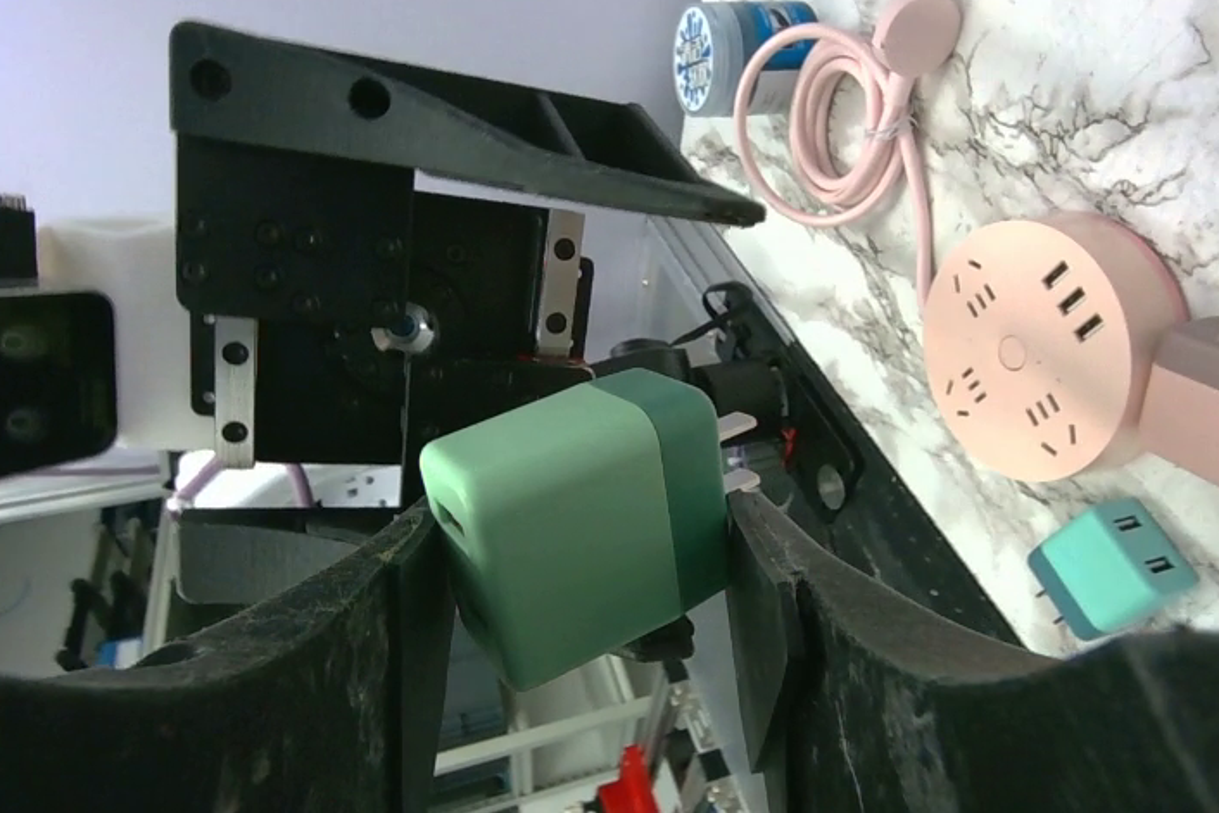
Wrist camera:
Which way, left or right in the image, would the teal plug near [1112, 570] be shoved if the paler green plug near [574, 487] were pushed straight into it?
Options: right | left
right

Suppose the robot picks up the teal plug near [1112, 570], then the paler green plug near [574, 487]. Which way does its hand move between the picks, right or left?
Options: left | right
left

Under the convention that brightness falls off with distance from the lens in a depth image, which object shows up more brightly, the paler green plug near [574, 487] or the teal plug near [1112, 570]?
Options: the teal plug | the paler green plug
the paler green plug

